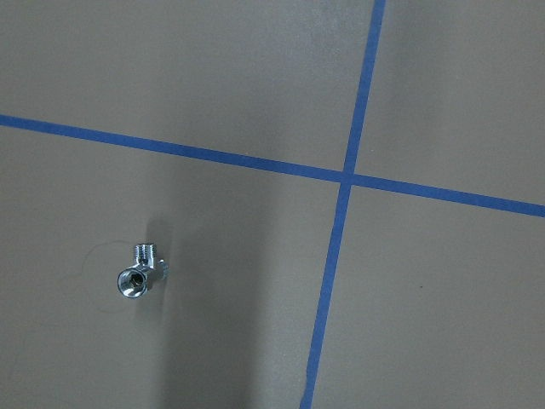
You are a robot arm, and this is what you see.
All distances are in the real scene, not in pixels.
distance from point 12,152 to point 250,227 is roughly 241 millimeters
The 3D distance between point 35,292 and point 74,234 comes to 69 millimeters.
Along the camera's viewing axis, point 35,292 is 377 millimeters out.
